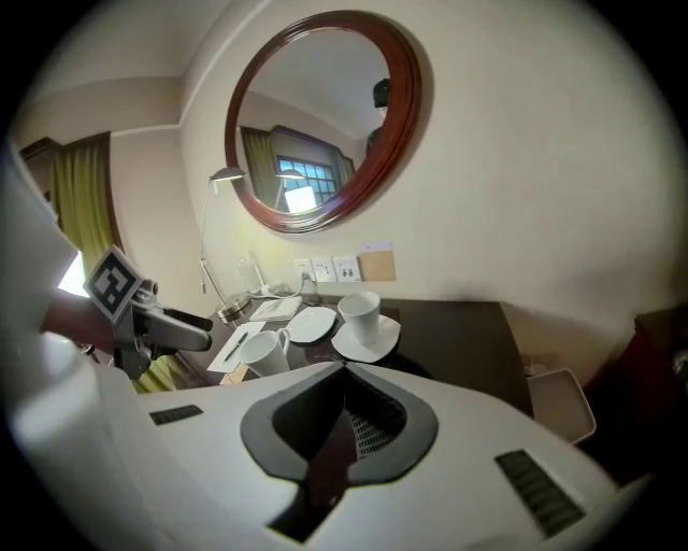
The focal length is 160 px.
pixel (320, 302) depth value = 56.8 cm
pixel (290, 154) depth value = 41.9 cm
pixel (267, 236) depth value = 64.4 cm
pixel (264, 343) depth value = 30.6 cm
